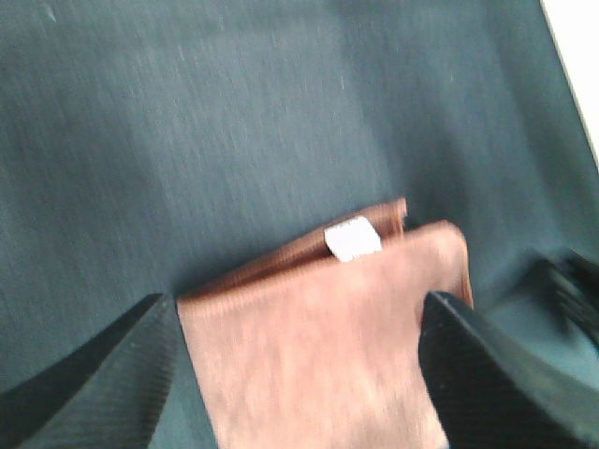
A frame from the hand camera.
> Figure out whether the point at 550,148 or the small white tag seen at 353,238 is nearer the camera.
the small white tag seen at 353,238
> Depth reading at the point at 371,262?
~29.1 cm
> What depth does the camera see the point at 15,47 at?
~21.2 cm
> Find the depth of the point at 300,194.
~27.3 cm
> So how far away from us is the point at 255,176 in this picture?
~26.1 cm
